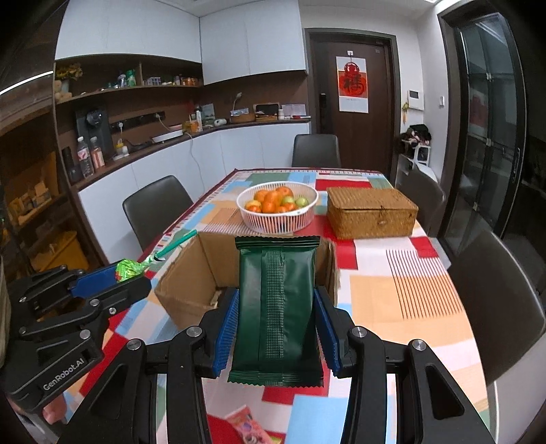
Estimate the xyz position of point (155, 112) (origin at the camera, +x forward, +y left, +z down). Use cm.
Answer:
(145.0, 110.8, -112.7)

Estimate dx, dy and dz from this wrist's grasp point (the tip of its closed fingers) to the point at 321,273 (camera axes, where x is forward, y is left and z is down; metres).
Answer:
(0.214, -0.074, 0.027)

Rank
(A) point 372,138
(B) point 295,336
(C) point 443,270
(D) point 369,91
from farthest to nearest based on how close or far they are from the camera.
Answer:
(A) point 372,138 → (D) point 369,91 → (C) point 443,270 → (B) point 295,336

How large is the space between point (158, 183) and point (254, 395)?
1002mm

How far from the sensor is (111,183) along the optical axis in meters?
0.834

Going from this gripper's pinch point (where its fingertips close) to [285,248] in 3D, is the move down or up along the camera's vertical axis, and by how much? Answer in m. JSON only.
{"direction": "up", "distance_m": 0.029}

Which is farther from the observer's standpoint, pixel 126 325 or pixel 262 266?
pixel 126 325

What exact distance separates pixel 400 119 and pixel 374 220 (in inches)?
77.33

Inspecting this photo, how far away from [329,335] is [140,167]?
1346mm

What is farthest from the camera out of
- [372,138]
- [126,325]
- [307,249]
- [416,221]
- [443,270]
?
[372,138]

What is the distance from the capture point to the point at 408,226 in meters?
0.526

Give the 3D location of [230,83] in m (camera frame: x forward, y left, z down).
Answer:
(1.818, 0.504, -1.657)

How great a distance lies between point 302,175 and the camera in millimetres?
1045

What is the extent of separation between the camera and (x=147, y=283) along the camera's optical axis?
0.131 metres

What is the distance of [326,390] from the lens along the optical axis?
0.244m

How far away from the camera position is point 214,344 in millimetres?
69

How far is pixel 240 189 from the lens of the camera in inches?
37.20

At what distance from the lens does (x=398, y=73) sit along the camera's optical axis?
1403 mm

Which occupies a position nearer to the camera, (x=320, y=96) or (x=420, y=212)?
(x=420, y=212)

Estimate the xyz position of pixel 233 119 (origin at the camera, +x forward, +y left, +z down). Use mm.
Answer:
(1913, 443, -1199)

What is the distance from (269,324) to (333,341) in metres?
0.040

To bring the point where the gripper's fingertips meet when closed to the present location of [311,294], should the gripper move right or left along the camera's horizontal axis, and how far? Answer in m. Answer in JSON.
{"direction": "right", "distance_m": 0.018}

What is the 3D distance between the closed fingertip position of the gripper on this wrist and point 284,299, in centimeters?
2.2

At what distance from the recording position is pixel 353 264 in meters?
0.472

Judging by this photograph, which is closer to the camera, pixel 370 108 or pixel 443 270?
pixel 443 270

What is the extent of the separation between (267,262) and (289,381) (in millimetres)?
67

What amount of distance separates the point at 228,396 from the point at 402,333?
314mm
